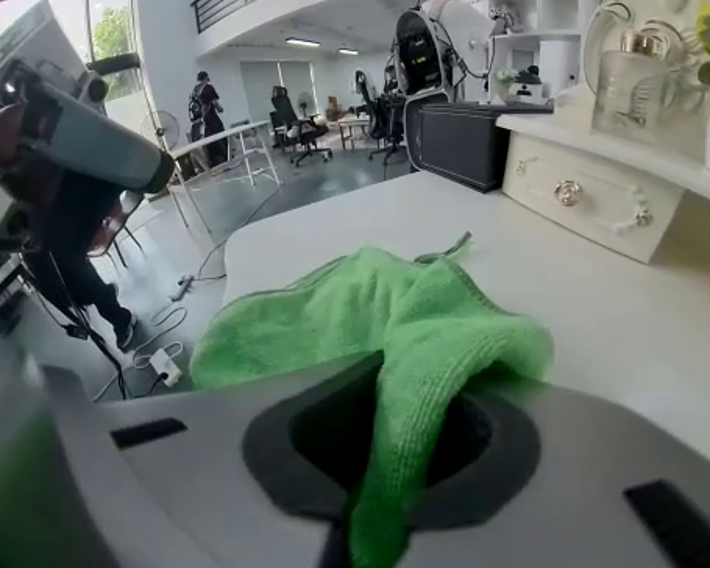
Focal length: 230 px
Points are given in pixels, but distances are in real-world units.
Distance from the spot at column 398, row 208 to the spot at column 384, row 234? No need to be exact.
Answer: About 5 cm
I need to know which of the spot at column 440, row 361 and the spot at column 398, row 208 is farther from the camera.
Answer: The spot at column 398, row 208
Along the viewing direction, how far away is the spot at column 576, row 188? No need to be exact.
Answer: About 13 cm
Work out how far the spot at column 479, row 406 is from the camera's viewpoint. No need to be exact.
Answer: About 7 cm
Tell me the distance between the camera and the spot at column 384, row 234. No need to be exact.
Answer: About 21 cm
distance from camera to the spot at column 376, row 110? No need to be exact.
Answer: About 227 cm
